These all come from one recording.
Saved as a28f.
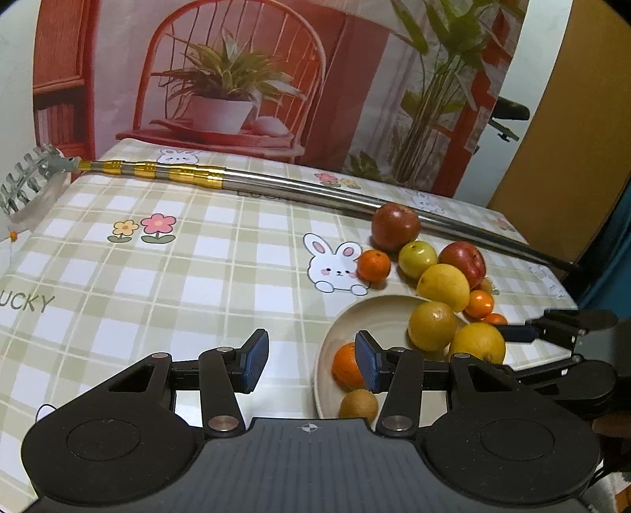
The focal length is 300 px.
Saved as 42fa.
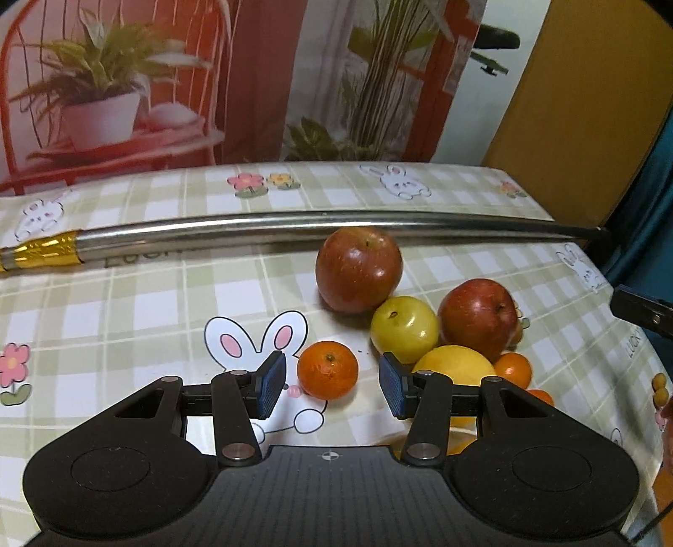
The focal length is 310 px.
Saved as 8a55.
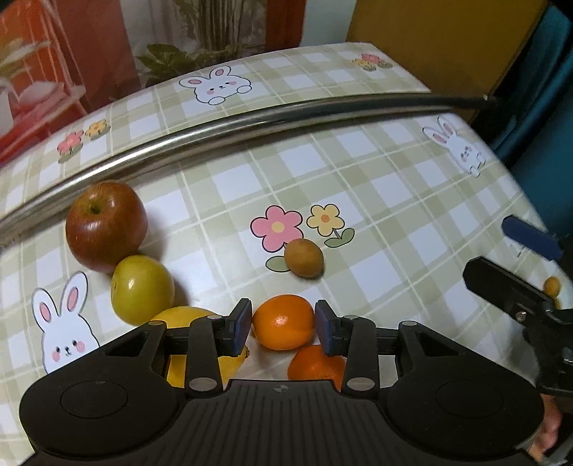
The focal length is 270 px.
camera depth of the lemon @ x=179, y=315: 13.8 cm
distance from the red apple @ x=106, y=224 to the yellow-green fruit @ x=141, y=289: 4.9 cm
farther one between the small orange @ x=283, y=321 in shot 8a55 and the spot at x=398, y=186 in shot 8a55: the spot at x=398, y=186 in shot 8a55
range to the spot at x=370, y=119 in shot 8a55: 27.8 cm
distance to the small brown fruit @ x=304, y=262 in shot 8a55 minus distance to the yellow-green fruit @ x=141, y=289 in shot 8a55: 4.0 cm
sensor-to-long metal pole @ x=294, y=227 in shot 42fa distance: 26.2 cm
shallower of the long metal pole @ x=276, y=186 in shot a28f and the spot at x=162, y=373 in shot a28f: the spot at x=162, y=373 in shot a28f
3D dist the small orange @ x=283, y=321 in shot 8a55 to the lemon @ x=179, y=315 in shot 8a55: 6.0 cm
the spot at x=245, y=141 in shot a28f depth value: 64.7 cm
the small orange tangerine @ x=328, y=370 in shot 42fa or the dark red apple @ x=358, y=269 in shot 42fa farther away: the dark red apple
